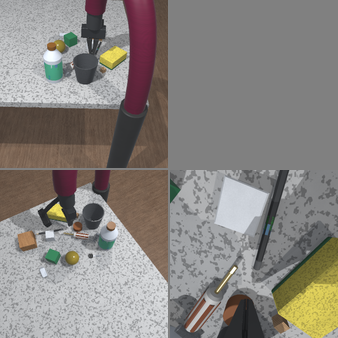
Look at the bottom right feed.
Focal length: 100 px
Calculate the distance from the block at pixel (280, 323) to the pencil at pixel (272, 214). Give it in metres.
I'd say 0.142 metres.

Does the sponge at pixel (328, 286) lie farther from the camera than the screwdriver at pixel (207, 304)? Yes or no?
No

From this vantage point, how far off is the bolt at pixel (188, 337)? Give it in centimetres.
14.3 centimetres, roughly.

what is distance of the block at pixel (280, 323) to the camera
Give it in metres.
The block at pixel (280, 323) sits about 0.134 metres away.

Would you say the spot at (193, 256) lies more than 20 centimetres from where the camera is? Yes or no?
No

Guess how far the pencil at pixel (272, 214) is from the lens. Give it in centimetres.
Approximately 10.5 centimetres.

